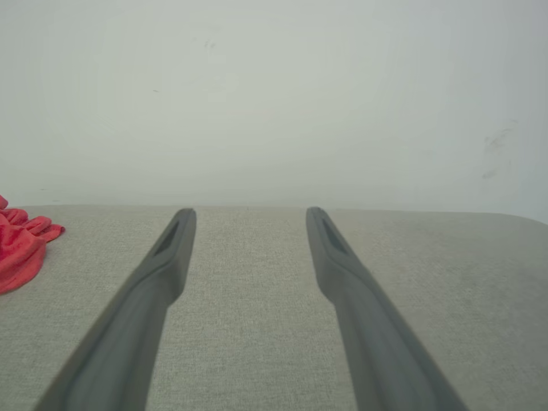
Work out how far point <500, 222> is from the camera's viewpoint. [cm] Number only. 53.6
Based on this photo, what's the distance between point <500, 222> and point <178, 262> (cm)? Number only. 64.5
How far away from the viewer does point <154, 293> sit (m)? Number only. 0.070
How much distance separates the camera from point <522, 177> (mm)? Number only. 779
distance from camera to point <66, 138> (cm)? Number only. 54.1
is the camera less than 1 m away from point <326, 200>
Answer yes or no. yes
